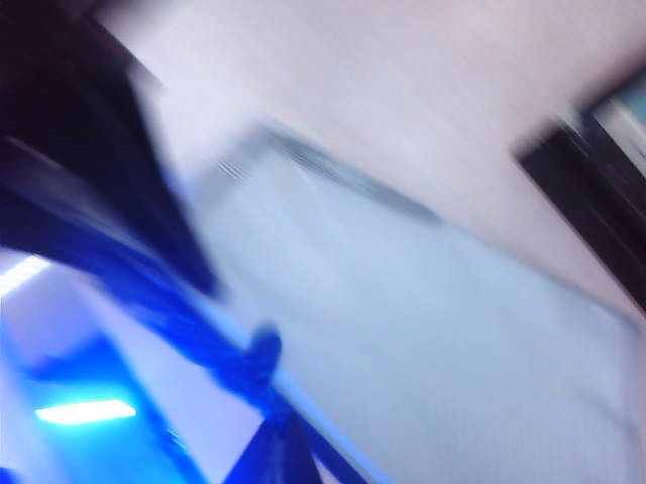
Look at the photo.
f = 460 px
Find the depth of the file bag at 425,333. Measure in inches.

Roughly 13.0in.

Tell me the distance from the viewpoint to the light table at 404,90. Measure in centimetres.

About 37.2cm.

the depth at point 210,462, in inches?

Roughly 12.1in.

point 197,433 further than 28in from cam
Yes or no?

no

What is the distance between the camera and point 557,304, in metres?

Approximately 0.339m.

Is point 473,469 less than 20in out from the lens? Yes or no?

yes

